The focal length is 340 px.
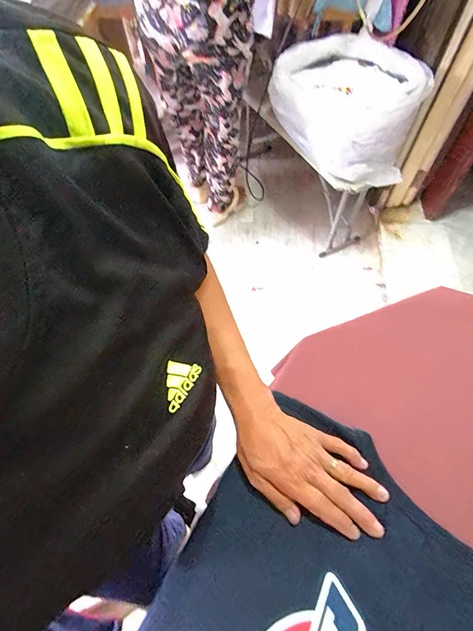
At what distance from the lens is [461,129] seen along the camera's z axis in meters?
1.460

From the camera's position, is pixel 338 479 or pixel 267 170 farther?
pixel 267 170

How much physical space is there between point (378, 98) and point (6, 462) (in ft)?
4.613

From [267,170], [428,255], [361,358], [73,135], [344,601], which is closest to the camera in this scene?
[73,135]

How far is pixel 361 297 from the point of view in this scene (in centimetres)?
153.9

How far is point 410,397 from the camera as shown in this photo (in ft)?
1.916

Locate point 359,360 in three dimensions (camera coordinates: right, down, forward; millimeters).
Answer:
(227, 83, 635)

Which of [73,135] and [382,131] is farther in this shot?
[382,131]

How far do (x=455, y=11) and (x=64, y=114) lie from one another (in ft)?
4.924

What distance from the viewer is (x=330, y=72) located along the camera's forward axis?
1311 millimetres

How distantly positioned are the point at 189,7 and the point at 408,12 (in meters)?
0.859

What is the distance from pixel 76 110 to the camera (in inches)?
5.85

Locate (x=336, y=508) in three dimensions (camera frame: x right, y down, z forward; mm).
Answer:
(102, 196, 348)

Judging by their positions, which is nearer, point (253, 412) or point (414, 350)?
point (253, 412)

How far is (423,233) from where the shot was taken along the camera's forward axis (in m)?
1.546

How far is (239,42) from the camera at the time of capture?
993mm

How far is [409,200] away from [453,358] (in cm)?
135.8

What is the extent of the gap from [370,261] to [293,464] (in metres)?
1.364

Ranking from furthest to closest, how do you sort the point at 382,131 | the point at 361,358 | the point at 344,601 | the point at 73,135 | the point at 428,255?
the point at 428,255 > the point at 382,131 > the point at 361,358 > the point at 344,601 > the point at 73,135

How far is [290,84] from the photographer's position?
1.227m

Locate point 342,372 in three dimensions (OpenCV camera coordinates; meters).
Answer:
(0.203, 0.109, 0.657)

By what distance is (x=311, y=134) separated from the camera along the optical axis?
1230 millimetres

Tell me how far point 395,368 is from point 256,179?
1499 millimetres
